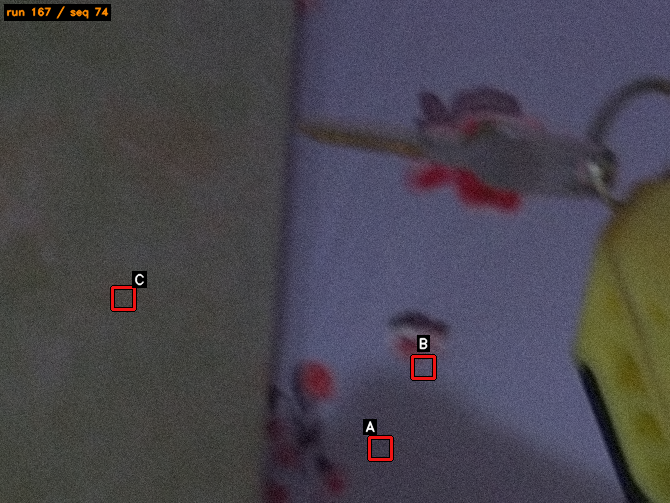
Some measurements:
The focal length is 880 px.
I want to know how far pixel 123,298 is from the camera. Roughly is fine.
approx. 0.42 m
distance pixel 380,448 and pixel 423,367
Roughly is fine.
approx. 0.07 m
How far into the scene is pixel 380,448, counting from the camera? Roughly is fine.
approx. 0.65 m
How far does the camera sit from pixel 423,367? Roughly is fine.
approx. 0.64 m
